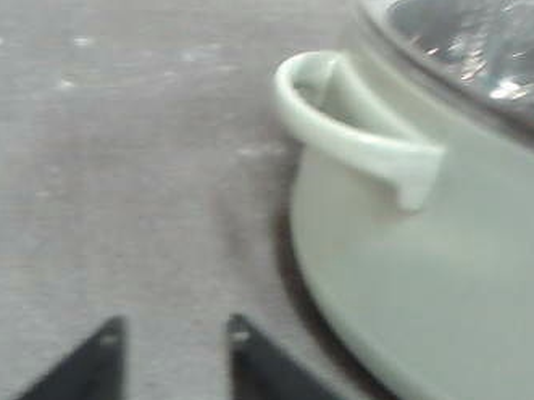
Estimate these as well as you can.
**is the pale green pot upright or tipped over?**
It's sitting upright on the grey surface.

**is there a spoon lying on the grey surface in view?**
No, no spoon there

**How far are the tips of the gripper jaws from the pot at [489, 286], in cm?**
13.7 cm.

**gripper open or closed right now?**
Open, fingers apart

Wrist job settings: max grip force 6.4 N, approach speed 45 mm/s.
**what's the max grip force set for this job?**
Max grip force is 6.4 N.

